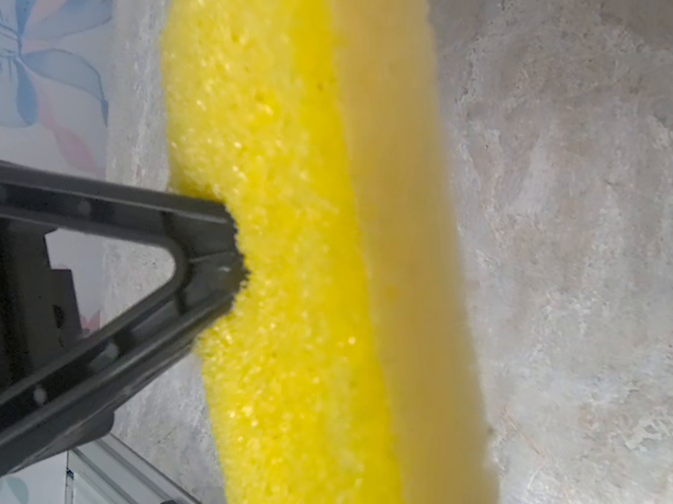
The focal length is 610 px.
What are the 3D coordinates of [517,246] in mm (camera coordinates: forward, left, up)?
(293, -90, 2)

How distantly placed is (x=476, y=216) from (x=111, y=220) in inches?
8.74

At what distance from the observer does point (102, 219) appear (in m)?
0.123

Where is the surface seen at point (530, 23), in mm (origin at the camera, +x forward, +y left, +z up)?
(293, -94, 102)

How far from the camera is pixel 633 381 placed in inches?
9.75

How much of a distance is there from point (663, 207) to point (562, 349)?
7.5cm

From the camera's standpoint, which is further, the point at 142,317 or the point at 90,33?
the point at 90,33

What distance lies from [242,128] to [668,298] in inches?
8.02

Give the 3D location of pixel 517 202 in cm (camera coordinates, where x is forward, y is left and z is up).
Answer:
(29.4, -9.0, 2.2)

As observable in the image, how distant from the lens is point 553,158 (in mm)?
281

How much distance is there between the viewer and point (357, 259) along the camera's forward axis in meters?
0.091

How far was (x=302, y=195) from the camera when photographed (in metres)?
0.098

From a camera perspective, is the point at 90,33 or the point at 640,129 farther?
the point at 90,33

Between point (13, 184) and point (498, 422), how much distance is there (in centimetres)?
24.3

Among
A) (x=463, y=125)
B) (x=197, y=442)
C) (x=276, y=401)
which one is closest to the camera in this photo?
(x=276, y=401)

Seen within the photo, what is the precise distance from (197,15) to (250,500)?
0.085 meters

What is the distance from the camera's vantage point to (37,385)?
12.2 cm

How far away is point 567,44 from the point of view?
277 mm

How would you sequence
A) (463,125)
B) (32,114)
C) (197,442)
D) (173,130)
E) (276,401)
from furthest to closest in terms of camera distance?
1. (32,114)
2. (197,442)
3. (463,125)
4. (173,130)
5. (276,401)

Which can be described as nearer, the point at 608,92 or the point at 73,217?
the point at 73,217

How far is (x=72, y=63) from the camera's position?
2.139ft

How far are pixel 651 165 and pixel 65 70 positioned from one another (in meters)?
0.576

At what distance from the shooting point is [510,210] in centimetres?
29.7
